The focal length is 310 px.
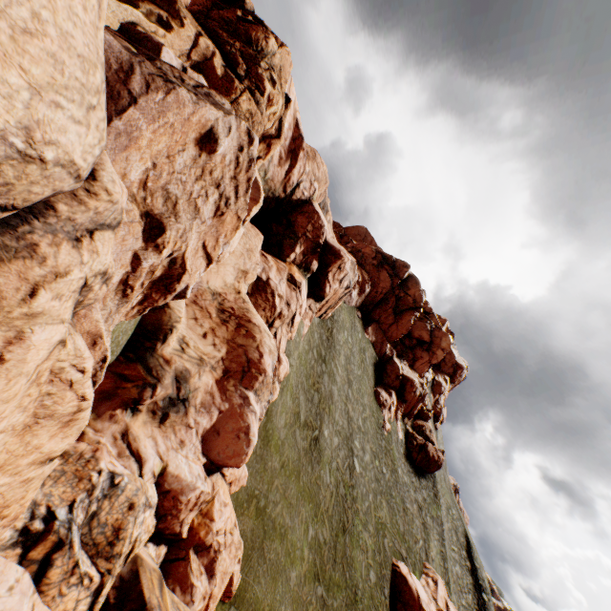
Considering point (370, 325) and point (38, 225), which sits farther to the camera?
point (370, 325)

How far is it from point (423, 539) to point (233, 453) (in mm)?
38598

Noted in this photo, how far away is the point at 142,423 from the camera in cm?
940

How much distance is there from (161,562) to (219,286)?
10.8 m

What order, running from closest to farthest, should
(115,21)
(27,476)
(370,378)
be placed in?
(27,476)
(115,21)
(370,378)

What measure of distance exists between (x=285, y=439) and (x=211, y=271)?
12748 mm

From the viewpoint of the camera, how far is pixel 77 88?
8.17 feet

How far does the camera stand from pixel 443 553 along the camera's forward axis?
40375mm

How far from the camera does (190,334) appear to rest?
38.3 feet

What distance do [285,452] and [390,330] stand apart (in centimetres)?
3337

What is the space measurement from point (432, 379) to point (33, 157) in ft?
235

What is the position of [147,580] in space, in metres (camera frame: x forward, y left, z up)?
(8.02, 4.15, -7.23)

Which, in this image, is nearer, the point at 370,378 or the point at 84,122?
the point at 84,122

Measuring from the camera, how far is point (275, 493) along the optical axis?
18.4 metres

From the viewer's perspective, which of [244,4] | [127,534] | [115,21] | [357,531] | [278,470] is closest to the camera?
[127,534]

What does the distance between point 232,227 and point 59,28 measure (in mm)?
7171

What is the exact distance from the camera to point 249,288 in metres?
17.4

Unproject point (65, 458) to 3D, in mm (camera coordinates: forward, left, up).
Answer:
(7180, 5643, -3601)

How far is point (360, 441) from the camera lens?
33.2 metres

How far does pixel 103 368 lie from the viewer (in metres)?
7.44

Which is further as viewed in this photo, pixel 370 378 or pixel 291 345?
pixel 370 378

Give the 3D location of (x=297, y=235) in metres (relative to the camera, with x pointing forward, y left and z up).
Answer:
(22.25, 0.59, 5.11)

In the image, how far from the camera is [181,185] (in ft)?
23.9
